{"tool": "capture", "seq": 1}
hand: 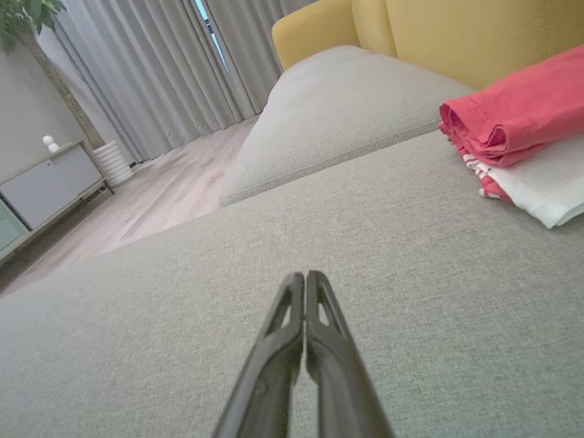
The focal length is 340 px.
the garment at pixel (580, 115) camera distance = 19.9 centimetres.
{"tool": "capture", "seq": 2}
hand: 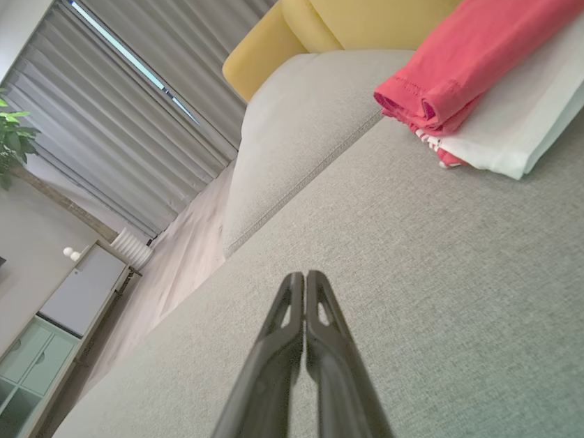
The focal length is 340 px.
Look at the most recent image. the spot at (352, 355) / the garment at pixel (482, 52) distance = 20.2 centimetres.
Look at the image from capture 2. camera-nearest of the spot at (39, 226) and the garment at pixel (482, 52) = The garment at pixel (482, 52).
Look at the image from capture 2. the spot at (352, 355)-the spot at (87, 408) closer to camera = The spot at (352, 355).
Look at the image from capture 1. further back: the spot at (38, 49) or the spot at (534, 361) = The spot at (38, 49).
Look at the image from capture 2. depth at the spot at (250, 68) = 263.3 centimetres.
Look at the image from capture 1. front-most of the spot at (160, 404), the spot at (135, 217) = The spot at (160, 404).
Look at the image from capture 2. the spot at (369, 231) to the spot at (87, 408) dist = 50.0 centimetres.
